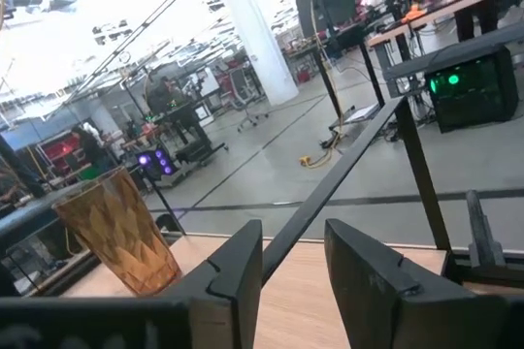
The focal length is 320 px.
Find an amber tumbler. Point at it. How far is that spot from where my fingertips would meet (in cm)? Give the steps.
Where the fingertips would meet: pixel (293, 230), depth ≈ 10.9 cm
Amber tumbler: pixel (103, 212), depth ≈ 38.9 cm
Forward = object depth − fingertip depth = 38.9 − 10.9 = 28.0 cm
Right of the fingertips ≈ -20.8 cm
Down from the fingertips ≈ 2.7 cm
Distance = √(forward² + right² + down²) = √(28.0² + (-20.8)² + 2.7²) = 35.0 cm
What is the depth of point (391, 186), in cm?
200.7
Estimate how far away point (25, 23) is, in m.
3.80
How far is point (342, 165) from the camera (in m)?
0.16
